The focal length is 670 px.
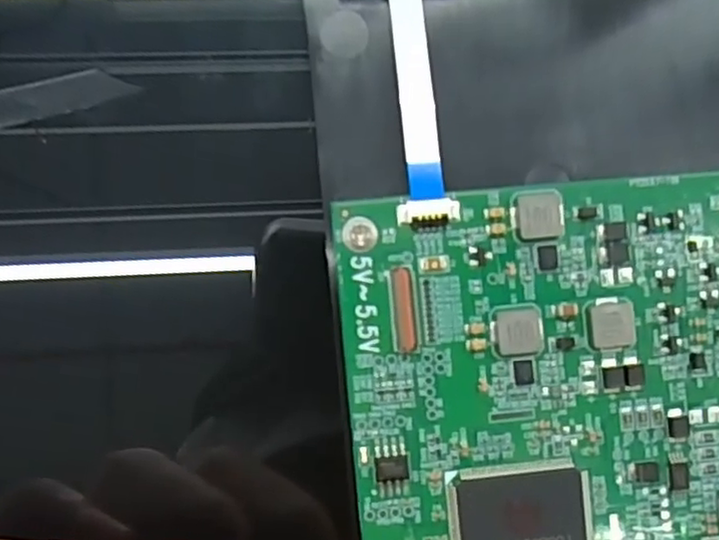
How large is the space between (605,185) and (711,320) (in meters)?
0.027

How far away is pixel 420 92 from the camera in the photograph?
0.352ft

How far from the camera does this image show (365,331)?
0.337 ft

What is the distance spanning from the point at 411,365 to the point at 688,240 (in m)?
0.049

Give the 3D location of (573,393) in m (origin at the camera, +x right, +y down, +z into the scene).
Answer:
(0.034, 0.020, 0.104)

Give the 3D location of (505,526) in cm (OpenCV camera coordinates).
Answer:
(2.3, 4.0, 10.0)

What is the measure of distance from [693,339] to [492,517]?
43 millimetres

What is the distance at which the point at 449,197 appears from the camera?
0.105 meters

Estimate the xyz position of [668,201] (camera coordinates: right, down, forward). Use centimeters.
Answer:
(4.9, -1.1, 10.7)

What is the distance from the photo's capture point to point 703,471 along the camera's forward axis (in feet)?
0.341

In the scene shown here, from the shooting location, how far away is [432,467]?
4.01 inches

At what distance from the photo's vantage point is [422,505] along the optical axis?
0.101 m

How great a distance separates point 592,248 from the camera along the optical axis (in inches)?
4.15

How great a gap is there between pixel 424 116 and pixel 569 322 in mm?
40

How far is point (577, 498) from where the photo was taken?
0.102 m

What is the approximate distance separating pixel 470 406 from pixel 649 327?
0.103 feet

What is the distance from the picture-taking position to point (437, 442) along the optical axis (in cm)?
10.2
